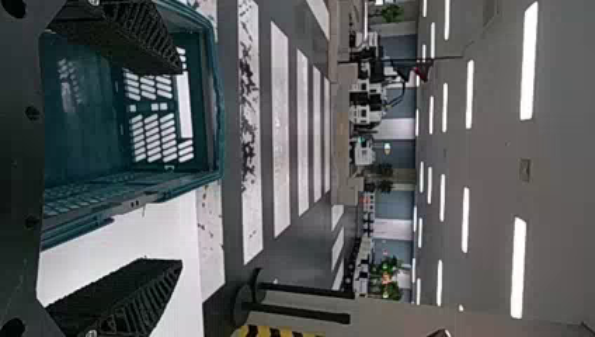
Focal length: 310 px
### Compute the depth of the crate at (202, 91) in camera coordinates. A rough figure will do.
Somewhere near 0.4 meters.

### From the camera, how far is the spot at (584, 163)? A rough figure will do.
About 2.5 meters.

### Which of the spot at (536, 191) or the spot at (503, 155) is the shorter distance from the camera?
I'd say the spot at (536, 191).

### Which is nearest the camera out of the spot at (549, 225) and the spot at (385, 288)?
The spot at (549, 225) is nearer.

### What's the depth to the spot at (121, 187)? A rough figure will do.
I'd estimate 0.3 meters.

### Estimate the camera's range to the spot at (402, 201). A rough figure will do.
It's about 13.8 meters away.

